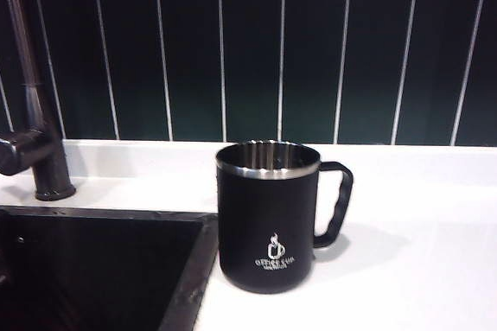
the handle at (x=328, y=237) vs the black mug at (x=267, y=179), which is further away My answer is the handle.
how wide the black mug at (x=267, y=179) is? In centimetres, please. 11.3 centimetres
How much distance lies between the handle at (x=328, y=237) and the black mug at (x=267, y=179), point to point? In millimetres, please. Straight line: 104 millimetres.
